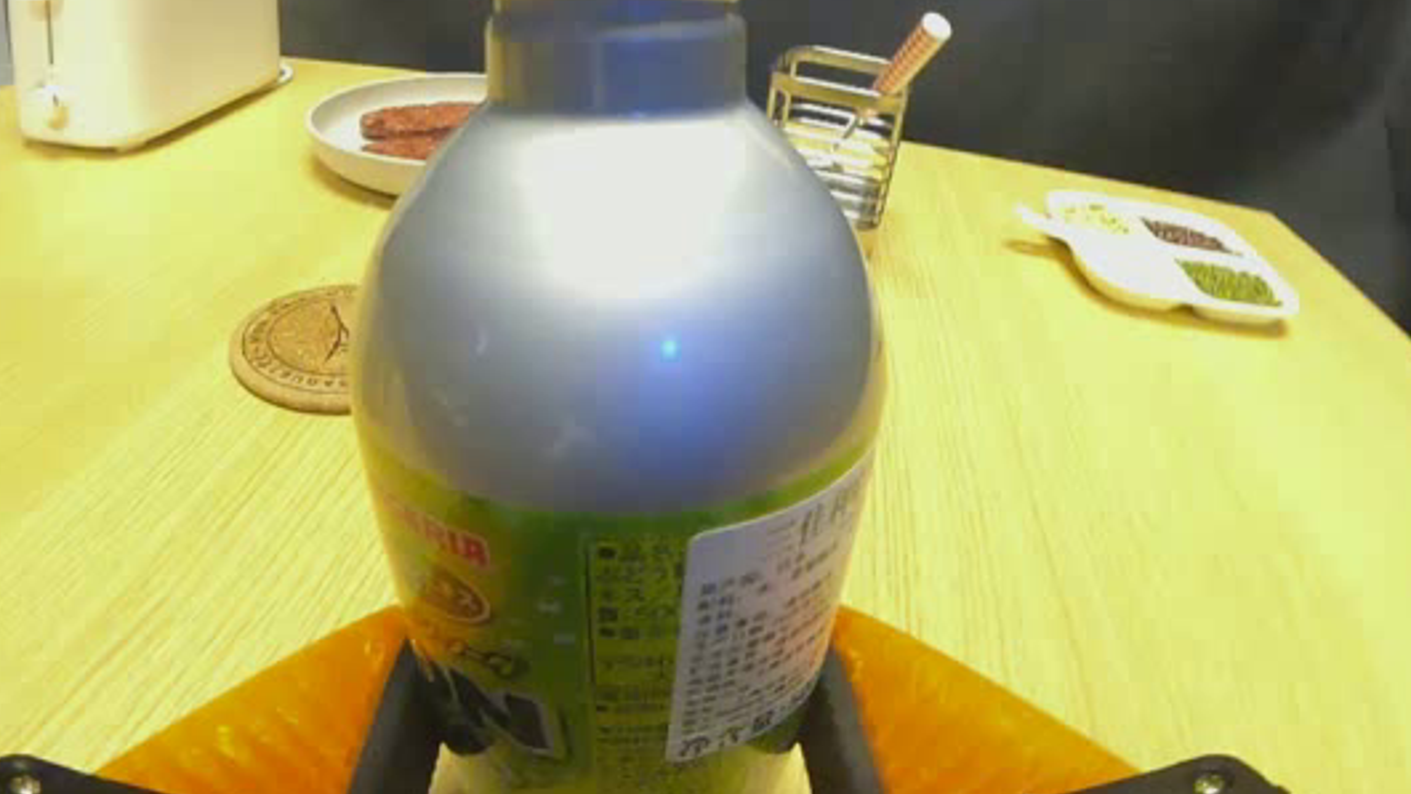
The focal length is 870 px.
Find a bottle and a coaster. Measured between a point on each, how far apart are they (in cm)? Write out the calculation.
Bottle: pixel (618, 345), depth: about 7.8 cm
Coaster: pixel (294, 350), depth: about 32.0 cm
Difference across the image: about 12.8 cm
Depth difference = 32.0 - 7.8 = 24.2 cm
Distance = sqrt(difference across the image^2 + depth difference^2) = sqrt(12.8^2 + 24.2^2) = 27.4 cm
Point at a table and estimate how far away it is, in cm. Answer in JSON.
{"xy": [1239, 526], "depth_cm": 24.1}
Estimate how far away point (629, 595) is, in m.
0.085
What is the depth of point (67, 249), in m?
0.396
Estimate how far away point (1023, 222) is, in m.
0.492
